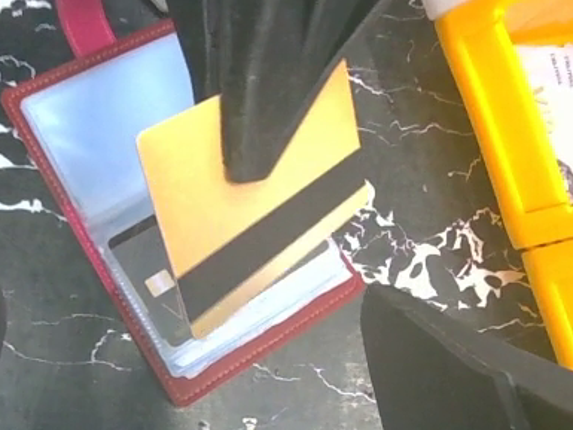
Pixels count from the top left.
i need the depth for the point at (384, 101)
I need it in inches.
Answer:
From where the picture was taken, the point at (384, 101) is about 13.6 inches away.
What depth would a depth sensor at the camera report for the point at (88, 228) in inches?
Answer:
Looking through the camera, the point at (88, 228) is about 10.5 inches away.
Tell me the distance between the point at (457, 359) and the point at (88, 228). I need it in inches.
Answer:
The point at (88, 228) lies at a distance from the point at (457, 359) of about 7.9 inches.
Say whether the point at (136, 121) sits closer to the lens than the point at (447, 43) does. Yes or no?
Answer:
Yes.
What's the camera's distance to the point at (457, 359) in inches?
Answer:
From the lens, the point at (457, 359) is about 4.0 inches away.
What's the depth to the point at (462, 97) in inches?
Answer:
Along the camera's viewing axis, the point at (462, 97) is 14.3 inches out.
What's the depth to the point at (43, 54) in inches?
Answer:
The depth of the point at (43, 54) is 11.3 inches.
